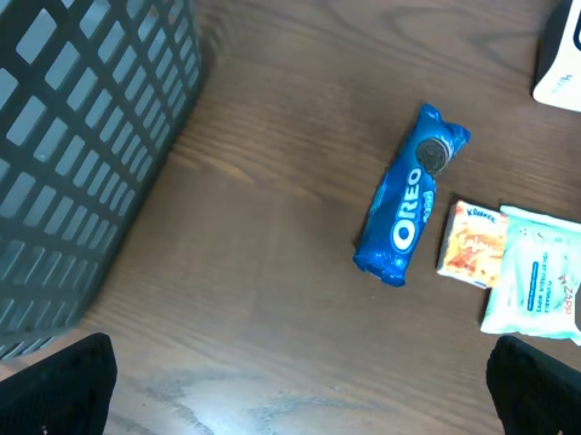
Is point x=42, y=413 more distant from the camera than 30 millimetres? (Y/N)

Y

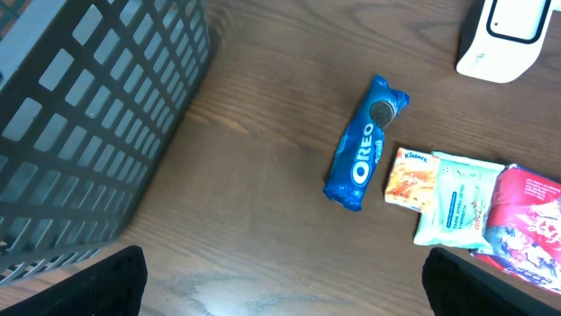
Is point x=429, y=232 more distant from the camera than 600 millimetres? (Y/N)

N

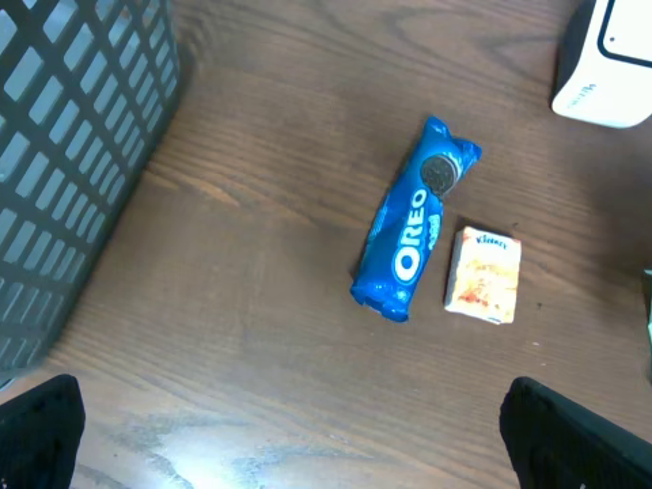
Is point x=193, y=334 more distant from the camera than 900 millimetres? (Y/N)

N

